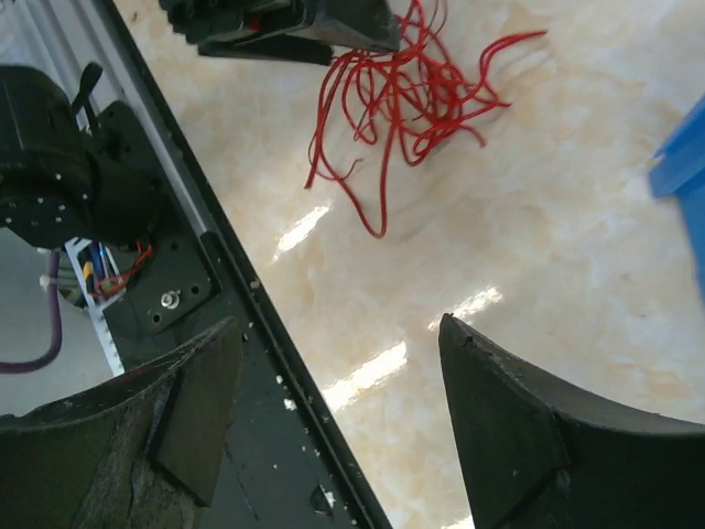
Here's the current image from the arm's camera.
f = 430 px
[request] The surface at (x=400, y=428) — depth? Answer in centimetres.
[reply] Close to 27.3 centimetres.
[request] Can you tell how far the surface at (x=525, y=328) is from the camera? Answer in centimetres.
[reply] Looks like 25.6 centimetres.
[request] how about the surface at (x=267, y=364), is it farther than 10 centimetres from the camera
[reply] yes
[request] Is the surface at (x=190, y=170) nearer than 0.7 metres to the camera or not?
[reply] yes
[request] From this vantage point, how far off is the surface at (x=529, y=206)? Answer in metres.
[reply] The surface at (x=529, y=206) sits about 0.263 metres away.
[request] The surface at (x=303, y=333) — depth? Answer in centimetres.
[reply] Estimated at 30.1 centimetres.
